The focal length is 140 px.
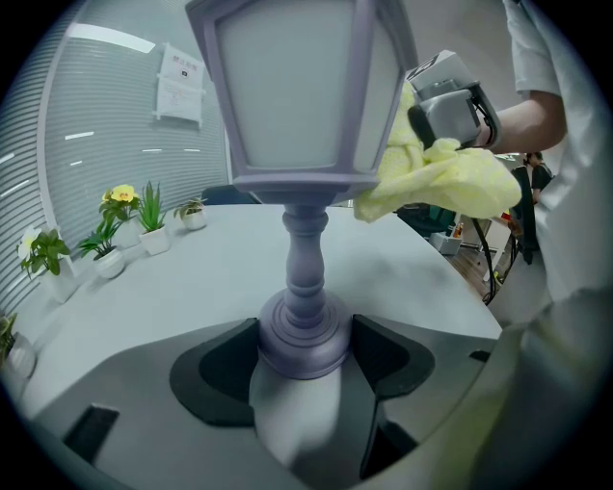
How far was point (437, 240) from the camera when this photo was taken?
4.391 ft

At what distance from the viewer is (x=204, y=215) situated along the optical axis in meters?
0.325

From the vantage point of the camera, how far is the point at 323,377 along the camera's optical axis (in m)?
0.076

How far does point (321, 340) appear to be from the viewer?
7.9 centimetres

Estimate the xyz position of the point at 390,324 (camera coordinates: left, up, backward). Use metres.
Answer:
(-0.045, -0.043, -0.066)

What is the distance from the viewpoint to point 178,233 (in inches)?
11.83

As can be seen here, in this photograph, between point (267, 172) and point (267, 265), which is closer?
point (267, 172)

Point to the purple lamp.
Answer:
[297,95]

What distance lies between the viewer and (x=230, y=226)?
0.328 meters

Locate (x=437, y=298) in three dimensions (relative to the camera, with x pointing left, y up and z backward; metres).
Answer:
(-0.154, -0.064, -0.130)

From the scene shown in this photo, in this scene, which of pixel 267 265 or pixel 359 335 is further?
pixel 267 265

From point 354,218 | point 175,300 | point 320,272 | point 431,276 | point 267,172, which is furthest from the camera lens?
point 354,218

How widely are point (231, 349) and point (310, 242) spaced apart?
0.212 feet

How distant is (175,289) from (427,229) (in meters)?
1.925

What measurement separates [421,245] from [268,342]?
1.018 feet

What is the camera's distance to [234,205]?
1.799 feet

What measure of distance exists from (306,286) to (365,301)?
3.95 inches

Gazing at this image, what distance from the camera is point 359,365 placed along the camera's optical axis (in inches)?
3.08
